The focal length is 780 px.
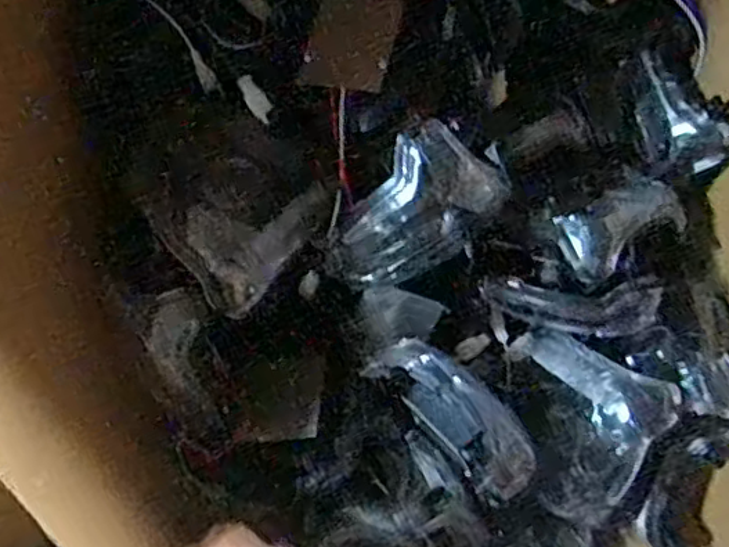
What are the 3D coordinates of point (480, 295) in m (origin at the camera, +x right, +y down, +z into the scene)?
(0.089, 0.016, 0.596)

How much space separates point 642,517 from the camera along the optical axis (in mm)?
606

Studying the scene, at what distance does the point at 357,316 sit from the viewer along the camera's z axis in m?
0.601

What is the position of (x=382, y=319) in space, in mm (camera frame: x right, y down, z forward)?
(14, 35, 614)

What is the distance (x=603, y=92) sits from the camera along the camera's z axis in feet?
2.017

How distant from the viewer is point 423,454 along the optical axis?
1.846ft

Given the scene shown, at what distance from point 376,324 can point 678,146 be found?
26.7 cm

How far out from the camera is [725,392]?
53.0 centimetres

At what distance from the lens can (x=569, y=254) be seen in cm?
53.1

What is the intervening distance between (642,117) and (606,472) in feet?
0.881

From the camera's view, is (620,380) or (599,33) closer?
(620,380)

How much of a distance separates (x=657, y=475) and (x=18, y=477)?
43.4 centimetres

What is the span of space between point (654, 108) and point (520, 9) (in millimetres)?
130

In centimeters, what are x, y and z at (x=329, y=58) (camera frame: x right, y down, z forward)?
(-2.6, -16.3, 58.8)

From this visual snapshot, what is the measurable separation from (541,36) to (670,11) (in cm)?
9.9

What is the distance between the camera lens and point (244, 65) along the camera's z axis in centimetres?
58.2

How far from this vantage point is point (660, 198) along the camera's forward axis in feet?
1.801

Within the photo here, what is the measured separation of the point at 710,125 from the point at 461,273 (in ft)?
0.696

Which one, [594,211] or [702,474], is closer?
[594,211]

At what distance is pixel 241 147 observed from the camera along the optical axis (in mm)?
587
